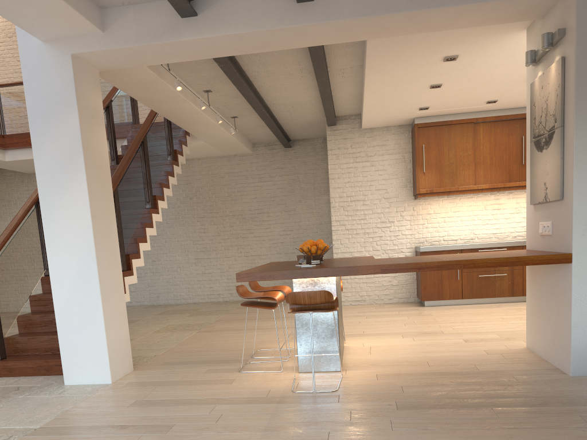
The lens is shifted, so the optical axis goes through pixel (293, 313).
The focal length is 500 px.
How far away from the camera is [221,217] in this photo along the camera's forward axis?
9954 millimetres

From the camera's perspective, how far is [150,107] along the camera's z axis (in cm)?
610

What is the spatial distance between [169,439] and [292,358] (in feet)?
6.66

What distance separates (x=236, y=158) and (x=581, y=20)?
281 inches

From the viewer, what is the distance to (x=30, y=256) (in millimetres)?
5545

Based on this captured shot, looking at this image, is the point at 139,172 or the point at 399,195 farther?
the point at 399,195

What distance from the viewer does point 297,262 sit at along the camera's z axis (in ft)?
16.5

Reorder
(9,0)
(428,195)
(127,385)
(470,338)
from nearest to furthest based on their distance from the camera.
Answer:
(9,0) → (127,385) → (470,338) → (428,195)

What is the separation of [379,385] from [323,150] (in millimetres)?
6773

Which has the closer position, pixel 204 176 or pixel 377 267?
pixel 377 267

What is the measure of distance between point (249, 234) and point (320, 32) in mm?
6140

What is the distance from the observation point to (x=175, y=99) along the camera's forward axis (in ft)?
19.2

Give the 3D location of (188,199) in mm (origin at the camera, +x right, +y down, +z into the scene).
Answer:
(-2089, -2278, 9977)

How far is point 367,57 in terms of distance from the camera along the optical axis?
15.5 feet

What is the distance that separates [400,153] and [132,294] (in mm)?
6044

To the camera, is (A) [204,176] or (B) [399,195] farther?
(A) [204,176]

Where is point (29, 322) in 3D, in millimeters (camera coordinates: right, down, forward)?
(-2824, 104, 5346)

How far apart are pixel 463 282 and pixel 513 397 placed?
439 cm

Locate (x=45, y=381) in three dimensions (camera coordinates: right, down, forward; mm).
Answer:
(-2298, 638, 4633)

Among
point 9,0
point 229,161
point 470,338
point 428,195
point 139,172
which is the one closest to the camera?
point 9,0

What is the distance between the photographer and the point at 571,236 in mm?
3609

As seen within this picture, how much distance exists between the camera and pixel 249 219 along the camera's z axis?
390 inches

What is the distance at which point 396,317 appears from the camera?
6852mm
